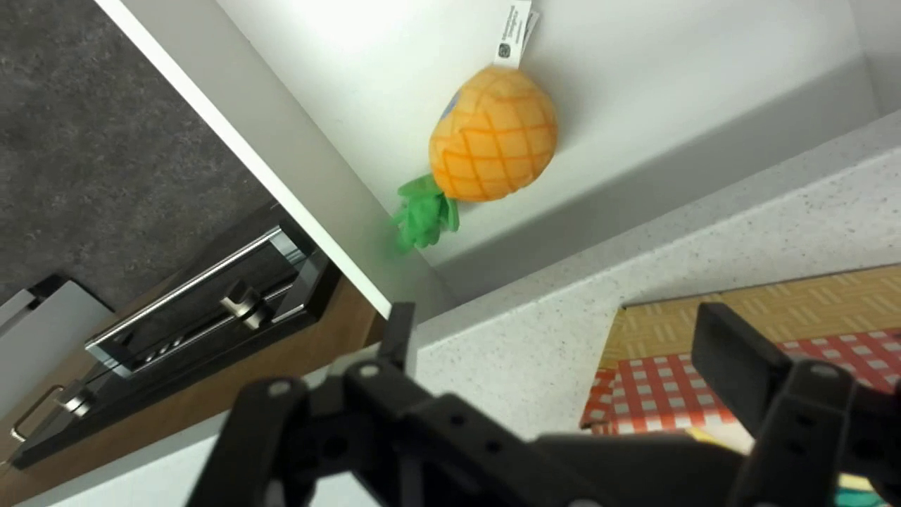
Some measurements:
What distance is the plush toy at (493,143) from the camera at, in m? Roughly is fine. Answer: Roughly 0.31 m.
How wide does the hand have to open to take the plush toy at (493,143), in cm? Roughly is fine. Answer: Roughly 6 cm.
